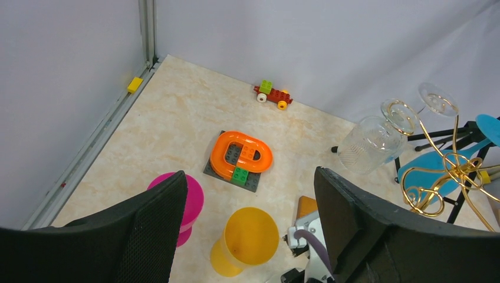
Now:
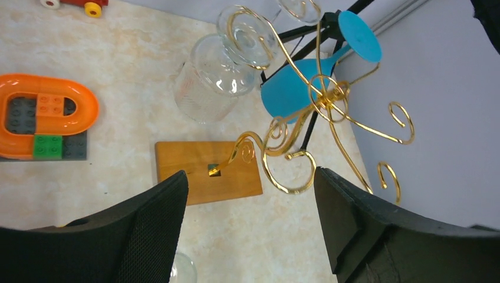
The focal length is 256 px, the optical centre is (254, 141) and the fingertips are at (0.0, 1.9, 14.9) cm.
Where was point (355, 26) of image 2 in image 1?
[495, 127]
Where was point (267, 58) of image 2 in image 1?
[411, 128]
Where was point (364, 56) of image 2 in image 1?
out of view
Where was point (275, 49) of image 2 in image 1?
[418, 125]
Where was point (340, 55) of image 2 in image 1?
[478, 147]
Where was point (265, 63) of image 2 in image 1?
[409, 130]
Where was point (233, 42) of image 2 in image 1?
[391, 117]
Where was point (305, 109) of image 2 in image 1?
[439, 180]
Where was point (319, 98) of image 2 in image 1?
[453, 168]
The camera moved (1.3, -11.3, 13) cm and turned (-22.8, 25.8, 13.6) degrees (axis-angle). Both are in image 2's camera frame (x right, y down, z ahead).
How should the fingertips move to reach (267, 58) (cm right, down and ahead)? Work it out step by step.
Same point in image 1: (411, 128)
Lens distortion: small
Corrected for the turn = (411, 128) rotated by (22.8, -25.8, -13.6) degrees = (270, 4)
Disparity in y = 4 - 58 = -54 px
Pixels from centre = 4 - 141 = -137 px
Depth = (focal length * move down - pixels from centre * move ahead) / disparity = (256 * (-11.3) - (-137) * 13) / (-54) = (-2892.8 - (-1781)) / (-54) = -1111.8 / (-54) = 20.6 cm
Right of the camera = (x - centre x) * depth / focal length = (267 - 254) * 20.6 / 256 = 1.0 cm
Down from the camera = (y - centre y) * depth / focal length = (58 - 141) * 20.6 / 256 = -6.7 cm
Offset = (right, down, depth) - fingertips = (1.0, -6.7, 20.6) - (0.0, 1.9, 14.9) = (1.0, -8.6, 5.7) cm
Between the fingers? no
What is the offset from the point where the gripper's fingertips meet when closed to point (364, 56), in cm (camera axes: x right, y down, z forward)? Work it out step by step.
Same point in image 1: out of view, so can't triangulate
Estimated depth: about 29.5 cm
Right of the camera: about 12.8 cm
Down from the camera: about -9.9 cm
Offset = (right, down, depth) - fingertips = (12.8, -9.9, 29.5) - (0.0, 1.9, 14.9) = (12.8, -11.8, 14.6) cm
Between the fingers? no
